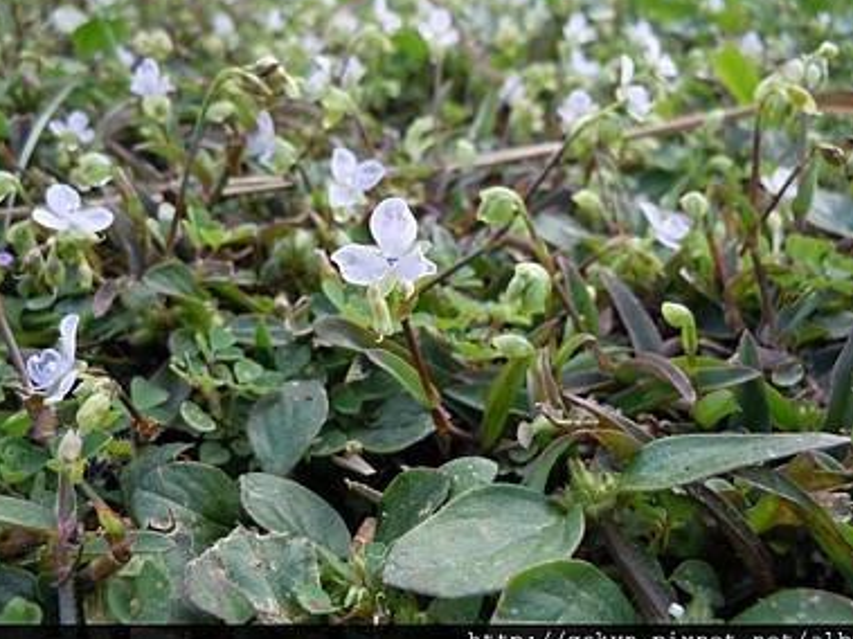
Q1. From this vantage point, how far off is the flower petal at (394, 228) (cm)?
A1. about 19.7 centimetres

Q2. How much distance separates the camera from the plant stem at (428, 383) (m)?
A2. about 0.211 metres

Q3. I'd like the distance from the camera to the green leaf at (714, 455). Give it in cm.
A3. about 18.6 centimetres

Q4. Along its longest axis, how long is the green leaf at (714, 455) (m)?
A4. about 0.024 metres

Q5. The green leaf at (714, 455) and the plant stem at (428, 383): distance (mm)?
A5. about 39 millimetres

